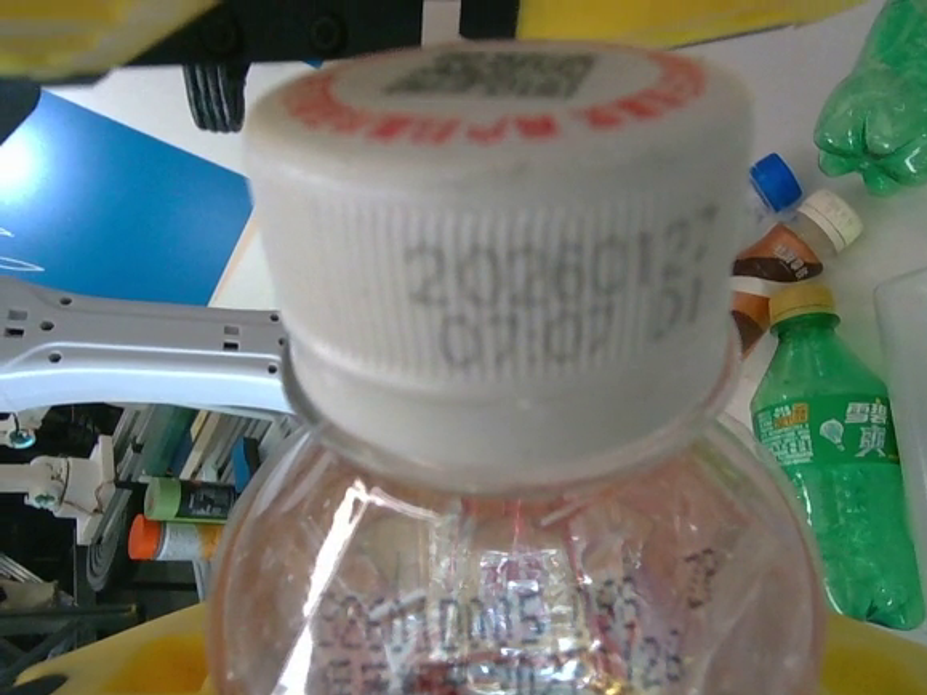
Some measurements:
**Question:** Rejecting the object shown lower in the frame, which of the brown Nescafe bottle @ (791, 255) or the green bottle @ (894, 119) would be chosen?
**Answer:** the green bottle

**Question:** From the viewpoint of someone looking out from the camera, is the green bottle @ (894, 119) on their right or left?
**Answer:** right

